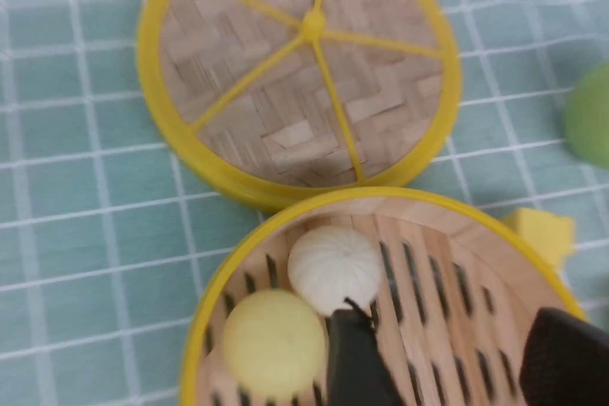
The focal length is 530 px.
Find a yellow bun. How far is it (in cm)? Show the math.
Location: (272, 334)
Edge pixels: (247, 389), (300, 299)
Span in the image = √((300 − 247)² + (389 − 299)²) = 104 px
Real span ≈ 5.2 cm
Depth = focal length × real span / span in the image = 530 × 5.2 / 104 = 26.5 cm
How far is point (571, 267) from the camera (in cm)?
36.0
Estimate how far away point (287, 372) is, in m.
0.268
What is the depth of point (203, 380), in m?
0.274
